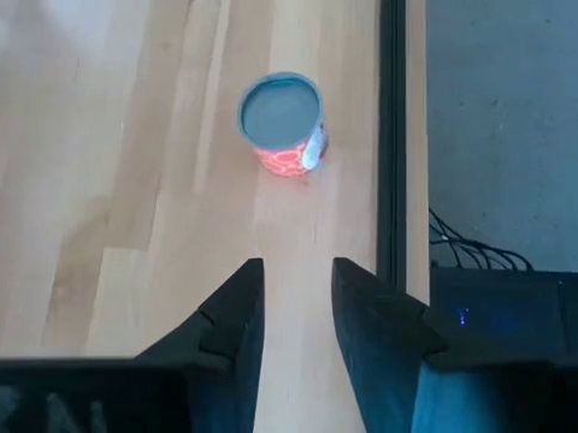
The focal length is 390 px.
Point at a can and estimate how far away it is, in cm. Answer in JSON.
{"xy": [279, 106], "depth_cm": 29.0}
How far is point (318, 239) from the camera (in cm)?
31.1
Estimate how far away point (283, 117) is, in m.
0.287
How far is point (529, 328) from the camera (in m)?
0.550
